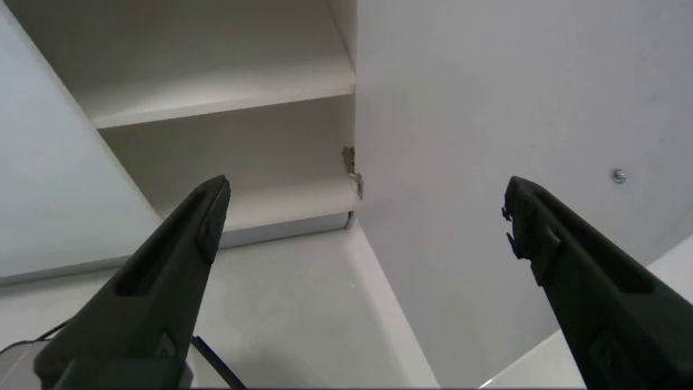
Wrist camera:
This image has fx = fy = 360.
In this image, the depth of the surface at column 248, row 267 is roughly 784 mm.
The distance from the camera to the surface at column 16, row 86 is 407 mm.
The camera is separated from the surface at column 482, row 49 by 241 mm.
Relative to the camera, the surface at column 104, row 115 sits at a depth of 485 mm.
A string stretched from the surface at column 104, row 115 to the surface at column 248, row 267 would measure 416 mm.
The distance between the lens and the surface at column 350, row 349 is 678 mm.
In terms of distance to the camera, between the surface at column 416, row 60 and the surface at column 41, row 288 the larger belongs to the surface at column 41, row 288.
